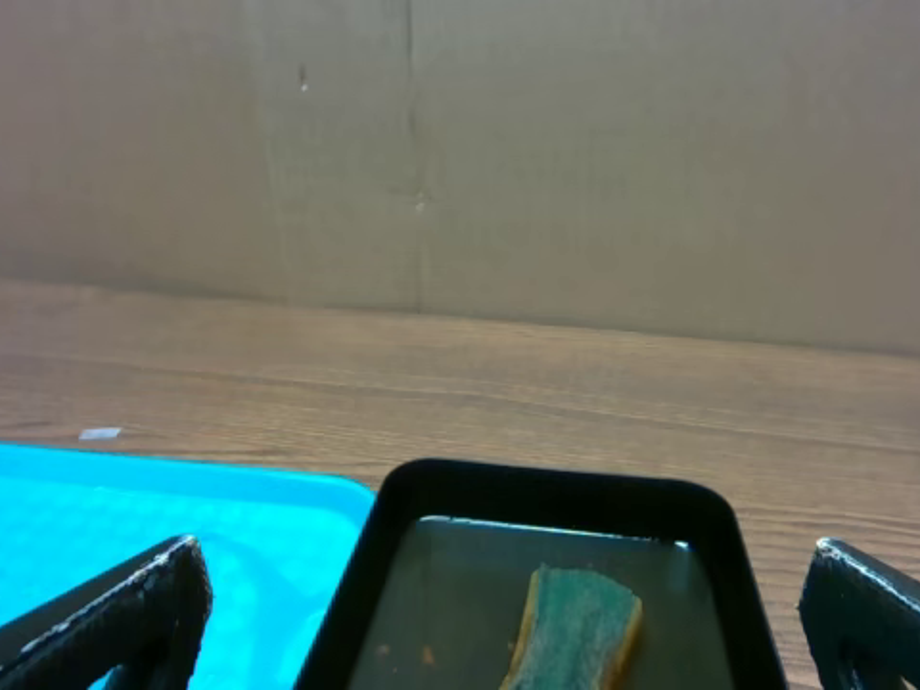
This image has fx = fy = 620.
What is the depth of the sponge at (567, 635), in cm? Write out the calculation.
Physical size ≈ 4.6 cm
Opposite edges: (522, 623), (629, 653)
Size in the image = √((629 − 522)² + (653 − 623)²) = 111 px
Depth = focal length × physical size / size in the image = 620 × 4.6 / 111 = 25.7 cm
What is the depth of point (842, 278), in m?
0.586
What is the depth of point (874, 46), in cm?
49.4
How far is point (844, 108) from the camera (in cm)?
51.8
